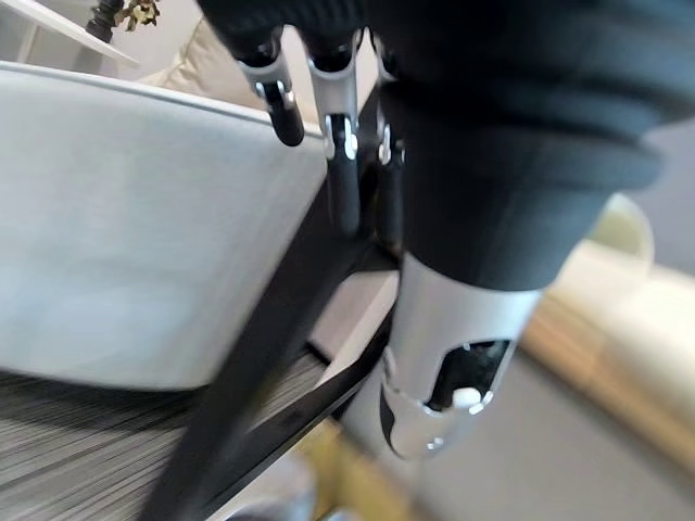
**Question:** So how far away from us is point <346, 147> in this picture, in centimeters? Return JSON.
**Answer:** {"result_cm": 12.8}

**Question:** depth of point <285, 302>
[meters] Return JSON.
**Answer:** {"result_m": 0.169}

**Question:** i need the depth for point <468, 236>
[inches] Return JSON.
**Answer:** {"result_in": 2.7}

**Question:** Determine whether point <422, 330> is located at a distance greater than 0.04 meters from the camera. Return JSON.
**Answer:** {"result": true}

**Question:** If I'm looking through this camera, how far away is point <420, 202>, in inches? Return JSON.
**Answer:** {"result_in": 2.9}

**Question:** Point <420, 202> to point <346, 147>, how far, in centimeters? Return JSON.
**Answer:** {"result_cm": 6.6}

